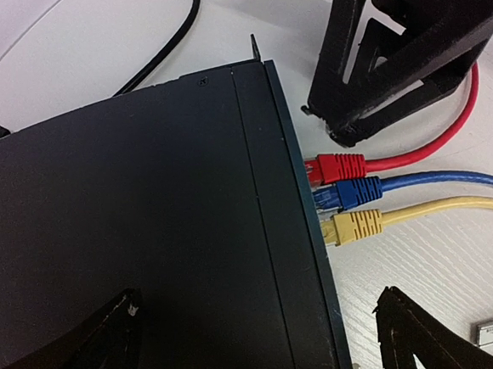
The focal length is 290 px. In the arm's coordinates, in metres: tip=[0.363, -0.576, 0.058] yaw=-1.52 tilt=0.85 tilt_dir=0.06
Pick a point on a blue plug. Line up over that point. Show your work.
Blue plug: at (354, 189)
Where the gripper would land: (260, 310)
Gap right in the image ≈ 0.042 m
Gap up in the image ≈ 0.049 m
Image right, in the arm's axes = (cos(yaw), sin(yaw)) = (cos(-1.52), sin(-1.52)) = (0.051, -0.999)
Image up, in the arm's axes = (-sin(yaw), cos(yaw)) = (0.999, 0.051)
Move = gap right × image right + gap up × image up = 0.042 × (0.051, -0.999) + 0.049 × (0.999, 0.051) = (0.051, -0.039) m
New position = tip + move = (0.363, -0.576) + (0.051, -0.039) = (0.414, -0.615) m
Length of the move = √(0.051² + (-0.039)²) = 0.064 m
Lined up before the move (within 0.02 m)? 0.064 ≥ 0.02, so no
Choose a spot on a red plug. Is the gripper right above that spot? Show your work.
Red plug: at (337, 165)
Where the gripper would land: (260, 310)
Gap right in the image ≈ 0.034 m
Gap up in the image ≈ 0.059 m
Image right, in the arm's axes = (cos(yaw), sin(yaw)) = (cos(-1.52), sin(-1.52)) = (0.051, -0.999)
Image up, in the arm's axes = (-sin(yaw), cos(yaw)) = (0.999, 0.051)
Move = gap right × image right + gap up × image up = 0.034 × (0.051, -0.999) + 0.059 × (0.999, 0.051) = (0.061, -0.031) m
New position = tip + move = (0.363, -0.576) + (0.061, -0.031) = (0.424, -0.607) m
Length of the move = √(0.061² + (-0.031)²) = 0.068 m
Lined up (within 0.02 m)? 0.068 ≥ 0.02, so no
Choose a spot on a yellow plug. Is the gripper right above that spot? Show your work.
Yellow plug: at (359, 225)
Where the gripper would land: (260, 310)
Gap right in the image ≈ 0.042 m
Gap up in the image ≈ 0.033 m
Image right, in the arm's axes = (cos(yaw), sin(yaw)) = (cos(-1.52), sin(-1.52)) = (0.051, -0.999)
Image up, in the arm's axes = (-sin(yaw), cos(yaw)) = (0.999, 0.051)
Move = gap right × image right + gap up × image up = 0.042 × (0.051, -0.999) + 0.033 × (0.999, 0.051) = (0.035, -0.040) m
New position = tip + move = (0.363, -0.576) + (0.035, -0.040) = (0.398, -0.616) m
Length of the move = √(0.035² + (-0.040)²) = 0.053 m
Lined up (within 0.02 m)? 0.053 ≥ 0.02, so no
